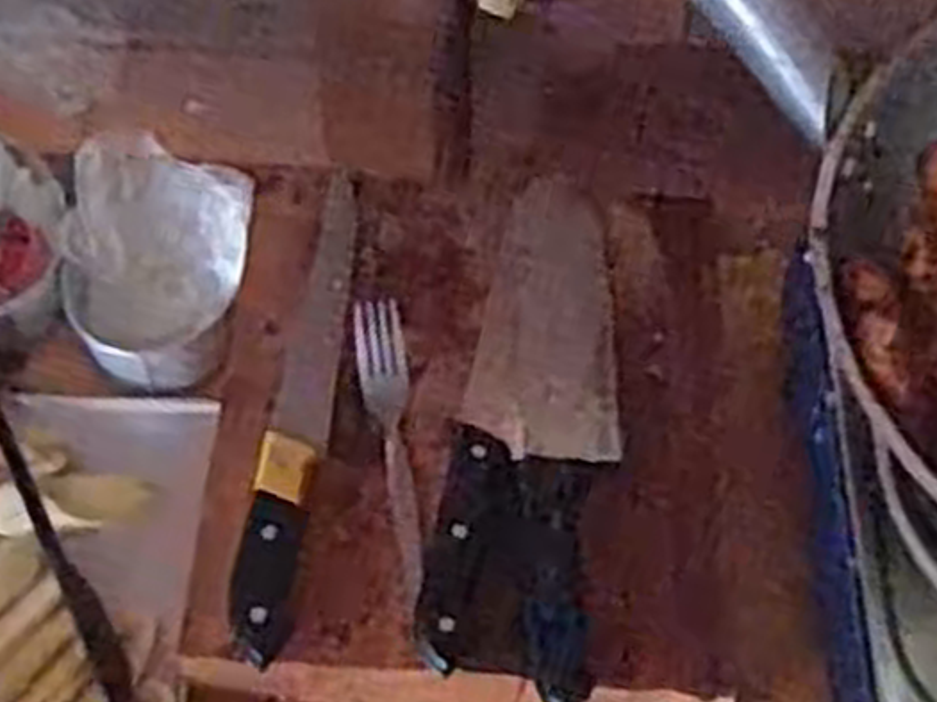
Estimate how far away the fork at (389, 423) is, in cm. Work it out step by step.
Opposite edges: (378, 297), (416, 641)
Real size ≈ 17.1 cm
Size in pixels = sqrt((416 - 378)^2 + (641 - 297)^2) = 346 px
Focal length ≈ 1430 px
Distance from the camera = focal length * real size / size in pixels = 1430 * 17.1 / 346 = 70.7 cm
